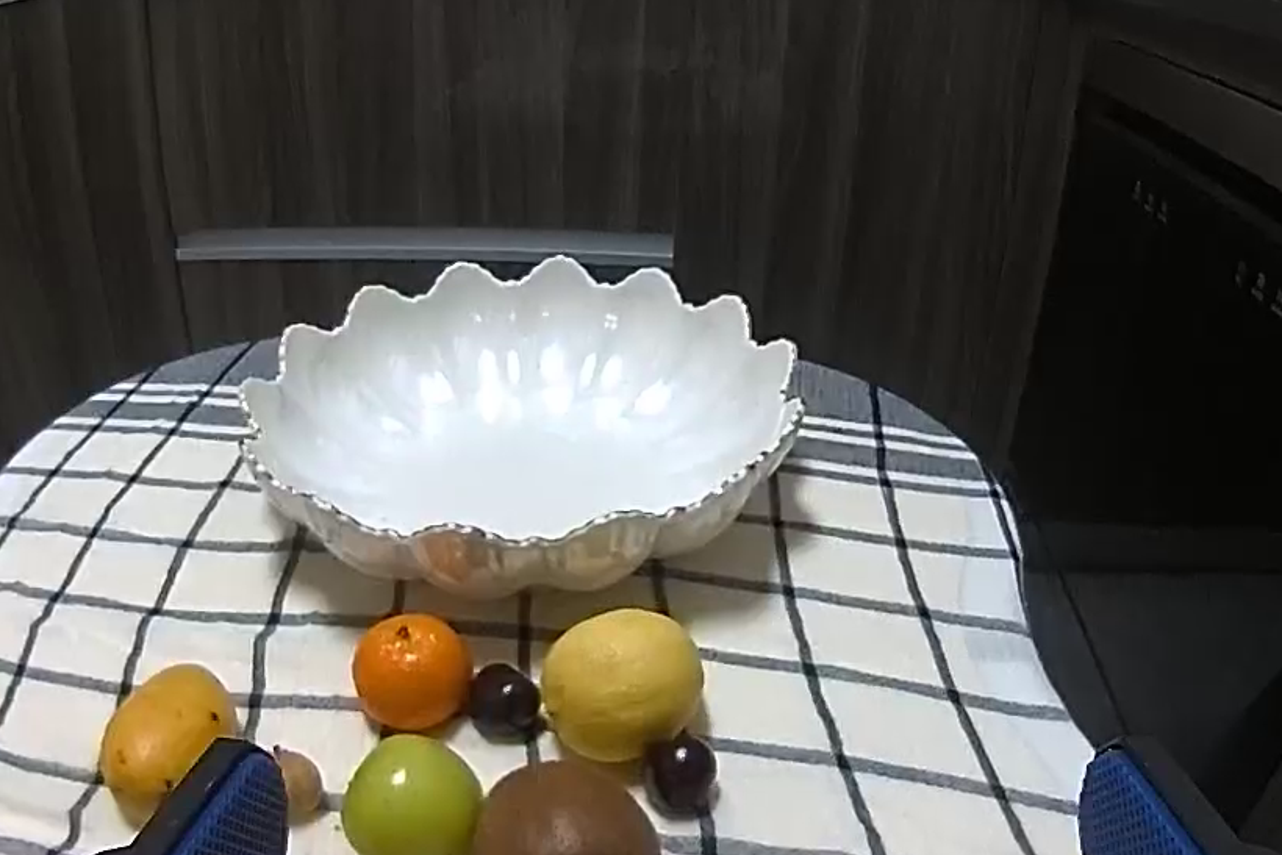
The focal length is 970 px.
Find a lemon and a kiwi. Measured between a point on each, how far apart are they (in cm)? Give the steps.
Lemon: pixel (619, 682), depth ≈ 33.2 cm
Kiwi: pixel (568, 844), depth ≈ 26.9 cm
Difference across the image ≈ 3.8 cm
Depth difference = 33.2 − 26.9 = 6.3 cm
Total distance = √(difference across the image² + depth difference²) = √(3.8² + 6.3²) = 7.4 cm
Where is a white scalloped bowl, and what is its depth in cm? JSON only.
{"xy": [480, 435], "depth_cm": 54.9}
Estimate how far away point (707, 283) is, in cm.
102.7
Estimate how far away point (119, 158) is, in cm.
94.6
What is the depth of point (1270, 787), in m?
0.517
